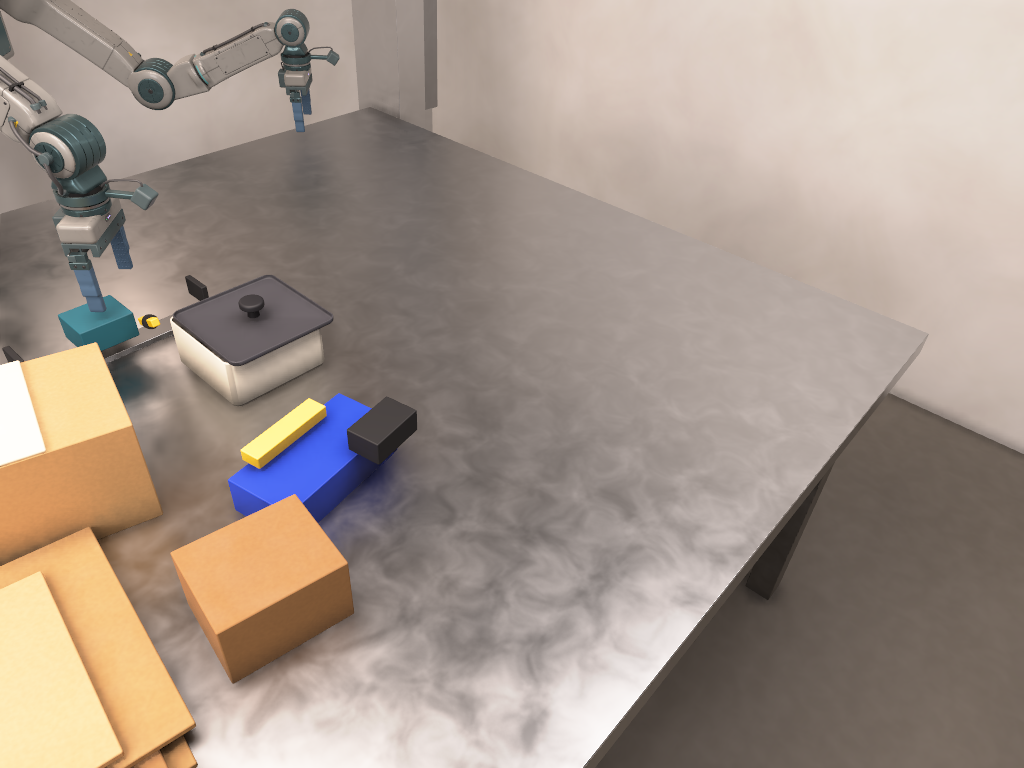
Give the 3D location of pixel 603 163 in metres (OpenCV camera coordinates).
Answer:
(0.334, -0.806, 2.771)

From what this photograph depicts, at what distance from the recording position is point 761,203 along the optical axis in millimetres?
2434

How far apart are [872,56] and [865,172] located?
1.021 feet

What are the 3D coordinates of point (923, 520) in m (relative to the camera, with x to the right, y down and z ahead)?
(1.092, 0.362, 2.012)

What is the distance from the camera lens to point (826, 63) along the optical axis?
211.9 centimetres

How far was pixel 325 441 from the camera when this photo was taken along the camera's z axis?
3.181 feet

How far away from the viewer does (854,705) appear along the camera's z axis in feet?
5.224

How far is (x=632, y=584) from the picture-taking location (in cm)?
89.0

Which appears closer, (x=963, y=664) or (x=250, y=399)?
(x=250, y=399)

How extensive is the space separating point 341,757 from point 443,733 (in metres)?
0.098

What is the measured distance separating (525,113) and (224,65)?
1380 mm

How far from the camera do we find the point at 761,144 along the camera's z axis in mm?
2346

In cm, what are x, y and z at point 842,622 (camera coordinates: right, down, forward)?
(76.3, 55.0, 175.0)

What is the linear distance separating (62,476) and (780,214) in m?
2.171

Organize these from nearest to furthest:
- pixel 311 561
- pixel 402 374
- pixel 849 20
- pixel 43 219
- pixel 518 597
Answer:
pixel 311 561
pixel 518 597
pixel 402 374
pixel 43 219
pixel 849 20

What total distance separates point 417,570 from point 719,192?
2.002 metres

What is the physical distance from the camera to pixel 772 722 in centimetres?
155.3

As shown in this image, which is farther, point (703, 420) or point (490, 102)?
point (490, 102)

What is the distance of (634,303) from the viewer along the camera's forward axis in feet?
4.489

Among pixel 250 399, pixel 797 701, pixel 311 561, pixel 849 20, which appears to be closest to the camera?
pixel 311 561

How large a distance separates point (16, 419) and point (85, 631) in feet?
0.803

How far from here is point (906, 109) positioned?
80.24 inches

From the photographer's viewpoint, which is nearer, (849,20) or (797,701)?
(797,701)
